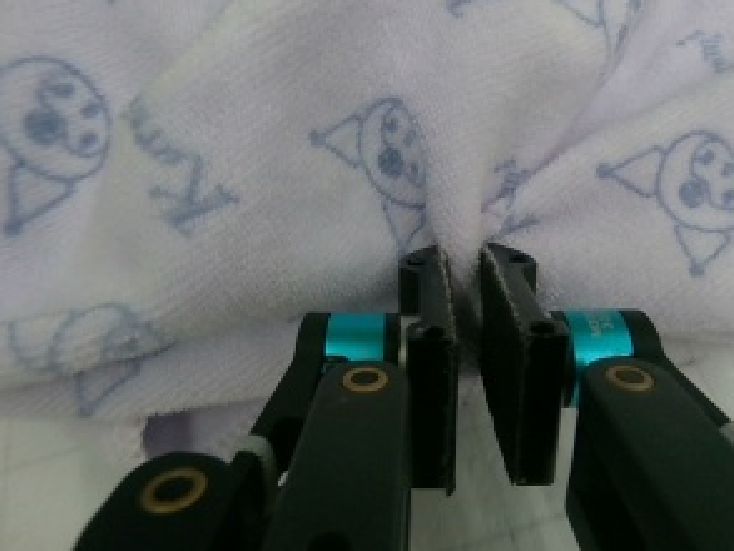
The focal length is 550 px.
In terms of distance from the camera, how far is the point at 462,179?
110 millimetres

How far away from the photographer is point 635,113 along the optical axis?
4.90 inches

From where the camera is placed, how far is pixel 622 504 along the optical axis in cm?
6.3

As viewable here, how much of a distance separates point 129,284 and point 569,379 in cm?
7.6

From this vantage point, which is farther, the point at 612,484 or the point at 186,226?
the point at 186,226

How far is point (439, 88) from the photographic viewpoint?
10.8cm

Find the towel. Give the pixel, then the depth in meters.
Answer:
(402, 133), 0.109 meters

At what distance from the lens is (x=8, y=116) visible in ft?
0.367

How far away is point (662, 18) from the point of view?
5.32 inches

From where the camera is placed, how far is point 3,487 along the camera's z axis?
113 mm

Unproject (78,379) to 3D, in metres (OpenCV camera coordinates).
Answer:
(-0.051, 0.019, 0.101)

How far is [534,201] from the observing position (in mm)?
115

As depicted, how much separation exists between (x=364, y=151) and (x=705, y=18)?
0.338ft

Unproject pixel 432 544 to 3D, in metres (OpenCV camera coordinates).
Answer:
(0.012, 0.048, 0.096)

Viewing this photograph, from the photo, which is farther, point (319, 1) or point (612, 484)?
point (319, 1)

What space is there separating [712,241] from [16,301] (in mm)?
134

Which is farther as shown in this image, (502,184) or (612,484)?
(502,184)
